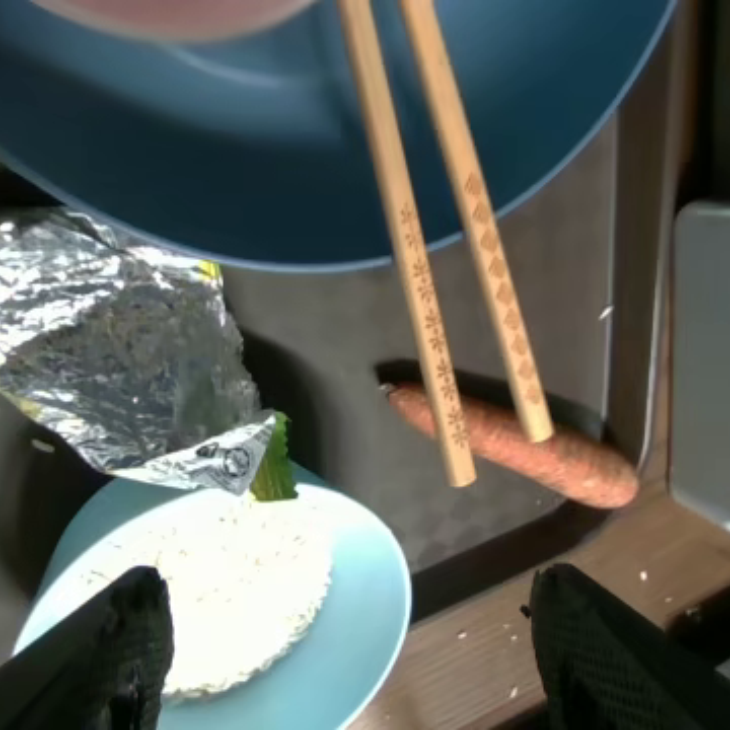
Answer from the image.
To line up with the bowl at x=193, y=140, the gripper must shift left.
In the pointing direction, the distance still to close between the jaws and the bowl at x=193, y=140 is 11.1 cm.
